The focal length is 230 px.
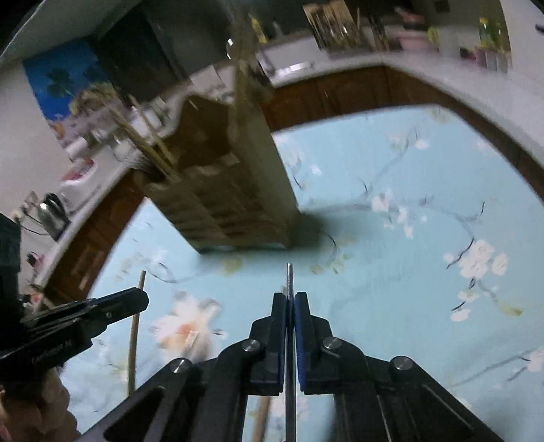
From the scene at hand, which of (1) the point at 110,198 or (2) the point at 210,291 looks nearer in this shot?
(2) the point at 210,291

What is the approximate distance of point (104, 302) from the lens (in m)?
0.13

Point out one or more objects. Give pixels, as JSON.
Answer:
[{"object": "thin grey metal chopstick", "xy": [290, 343]}]

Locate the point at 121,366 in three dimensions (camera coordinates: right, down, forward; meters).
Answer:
(-0.204, 0.184, 0.211)

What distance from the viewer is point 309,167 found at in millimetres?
357

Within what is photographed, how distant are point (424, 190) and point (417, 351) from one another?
0.19 meters

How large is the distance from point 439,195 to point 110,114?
8.067 feet

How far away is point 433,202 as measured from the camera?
0.21 metres

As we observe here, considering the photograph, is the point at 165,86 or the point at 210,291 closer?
the point at 210,291

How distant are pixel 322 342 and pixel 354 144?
0.36 m

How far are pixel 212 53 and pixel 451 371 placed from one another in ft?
7.04

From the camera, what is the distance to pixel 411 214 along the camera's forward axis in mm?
215

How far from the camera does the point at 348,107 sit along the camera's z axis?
3.451 feet

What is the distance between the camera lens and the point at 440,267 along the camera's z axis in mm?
161

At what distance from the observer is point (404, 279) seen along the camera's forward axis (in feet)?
0.56

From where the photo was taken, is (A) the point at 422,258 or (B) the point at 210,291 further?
(B) the point at 210,291

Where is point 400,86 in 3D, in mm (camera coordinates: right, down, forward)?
(517, -575, 735)

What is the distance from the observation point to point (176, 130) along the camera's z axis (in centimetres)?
24.9
